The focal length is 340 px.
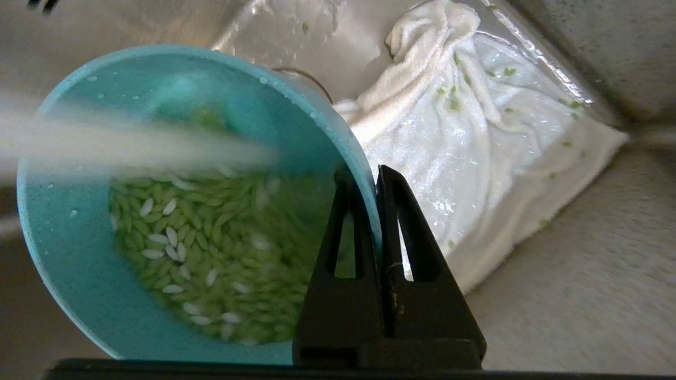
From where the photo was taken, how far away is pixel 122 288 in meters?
0.15

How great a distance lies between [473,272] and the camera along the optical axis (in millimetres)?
354

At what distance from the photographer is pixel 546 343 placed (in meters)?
0.26

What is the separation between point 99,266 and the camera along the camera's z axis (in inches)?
5.89

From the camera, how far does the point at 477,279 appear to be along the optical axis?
35.4 cm

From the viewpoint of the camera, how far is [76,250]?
14.4cm

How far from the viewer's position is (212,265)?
15.5cm

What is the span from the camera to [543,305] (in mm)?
287
